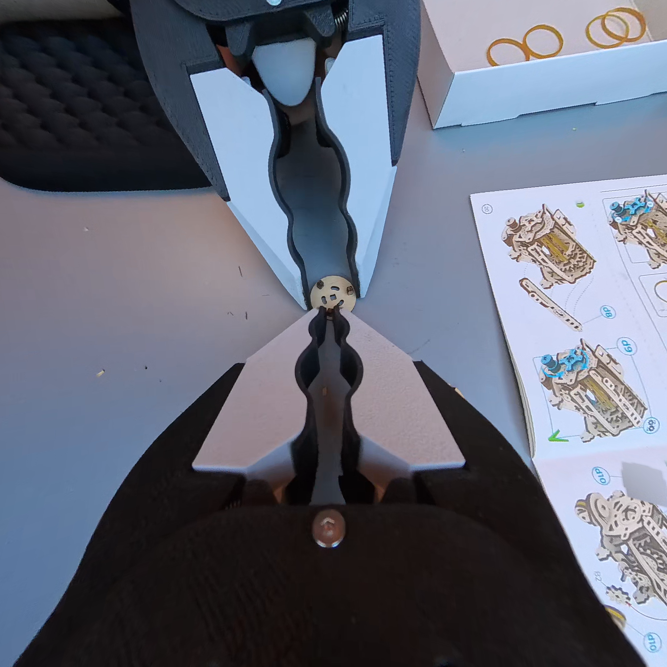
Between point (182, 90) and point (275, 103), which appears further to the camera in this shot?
point (275, 103)

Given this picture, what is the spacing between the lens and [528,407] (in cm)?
14.4

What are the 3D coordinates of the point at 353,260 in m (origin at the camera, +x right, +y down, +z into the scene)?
(0.010, -0.036, 0.136)

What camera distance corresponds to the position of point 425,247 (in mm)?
167

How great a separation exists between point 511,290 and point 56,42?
314mm

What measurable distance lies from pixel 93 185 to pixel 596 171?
310 mm

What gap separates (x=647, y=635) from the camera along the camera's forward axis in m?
0.126

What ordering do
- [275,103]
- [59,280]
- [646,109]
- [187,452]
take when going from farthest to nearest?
[646,109]
[59,280]
[275,103]
[187,452]

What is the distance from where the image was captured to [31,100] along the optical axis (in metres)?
0.165

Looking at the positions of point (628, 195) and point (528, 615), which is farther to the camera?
point (628, 195)

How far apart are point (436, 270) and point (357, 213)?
6.5cm

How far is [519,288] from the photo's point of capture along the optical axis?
6.31 inches

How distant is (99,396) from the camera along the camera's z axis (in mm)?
151

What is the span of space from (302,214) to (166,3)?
0.310 feet

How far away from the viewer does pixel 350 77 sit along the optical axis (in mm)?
102

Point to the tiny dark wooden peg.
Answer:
[329,312]

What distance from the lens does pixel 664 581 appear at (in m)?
0.129

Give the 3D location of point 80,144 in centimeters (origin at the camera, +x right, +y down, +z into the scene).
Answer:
(-14.3, -10.7, 15.8)
